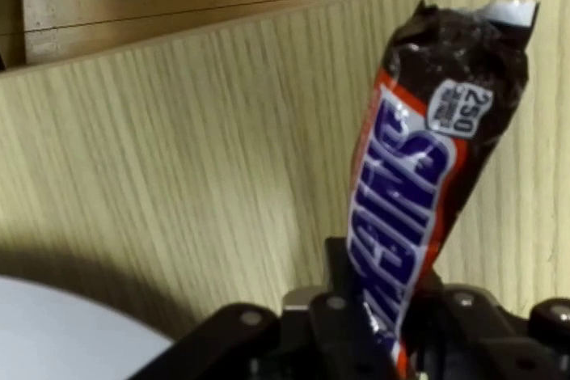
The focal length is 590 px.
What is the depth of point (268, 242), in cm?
20.4
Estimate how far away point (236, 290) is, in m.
0.210
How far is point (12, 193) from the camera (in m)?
0.199
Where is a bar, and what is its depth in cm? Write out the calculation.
Pixel: (419, 164)
Opposite edges: (358, 155), (470, 192)
Apparent size = sqrt((470 - 358)^2 + (192 - 155)^2) = 118 px
Physical size ≈ 2.4 cm
Depth = focal length * physical size / apparent size = 590 * 2.4 / 118 = 12.0 cm
